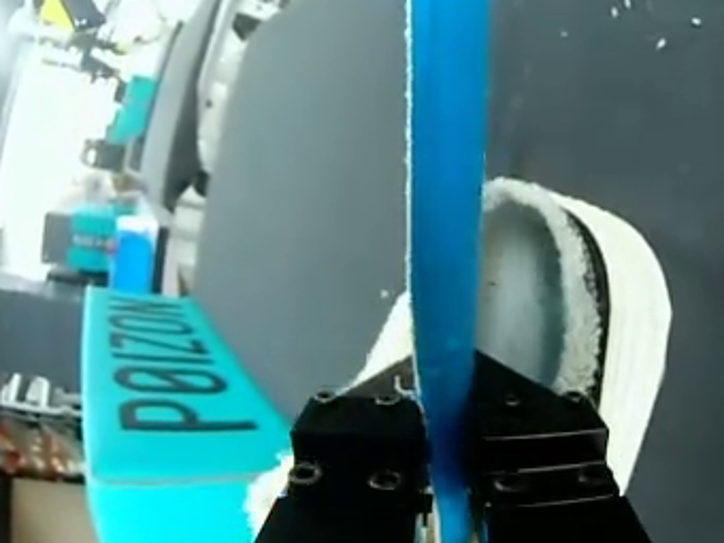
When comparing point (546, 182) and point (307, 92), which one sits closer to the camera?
point (546, 182)

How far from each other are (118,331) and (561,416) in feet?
1.470

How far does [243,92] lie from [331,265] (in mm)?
357

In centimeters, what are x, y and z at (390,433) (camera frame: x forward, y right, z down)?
(7.6, 0.4, 2.9)

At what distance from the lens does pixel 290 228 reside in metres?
0.353

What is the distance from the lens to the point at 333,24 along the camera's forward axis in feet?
1.136

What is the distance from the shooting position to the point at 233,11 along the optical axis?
1057 mm

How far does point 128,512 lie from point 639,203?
0.304 m

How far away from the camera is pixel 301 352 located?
1.056 feet

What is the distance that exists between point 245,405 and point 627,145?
1.069 feet

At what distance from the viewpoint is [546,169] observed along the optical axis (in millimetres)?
163

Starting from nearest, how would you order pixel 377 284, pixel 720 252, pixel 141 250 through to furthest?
pixel 720 252 → pixel 377 284 → pixel 141 250

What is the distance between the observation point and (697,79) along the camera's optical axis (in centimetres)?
10.9

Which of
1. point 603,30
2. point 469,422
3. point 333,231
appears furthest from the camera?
point 333,231

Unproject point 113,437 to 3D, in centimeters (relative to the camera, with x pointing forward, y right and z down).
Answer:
(24.7, -16.4, 11.2)

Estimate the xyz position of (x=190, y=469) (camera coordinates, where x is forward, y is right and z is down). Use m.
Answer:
(0.246, -0.109, 0.124)

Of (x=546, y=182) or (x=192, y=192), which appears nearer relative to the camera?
(x=546, y=182)

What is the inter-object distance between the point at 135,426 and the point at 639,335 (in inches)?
11.70

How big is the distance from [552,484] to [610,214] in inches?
4.19

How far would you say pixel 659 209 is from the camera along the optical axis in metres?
0.124

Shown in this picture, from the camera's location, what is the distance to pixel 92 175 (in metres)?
3.939

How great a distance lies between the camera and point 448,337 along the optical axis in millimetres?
71

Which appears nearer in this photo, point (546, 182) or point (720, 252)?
point (720, 252)
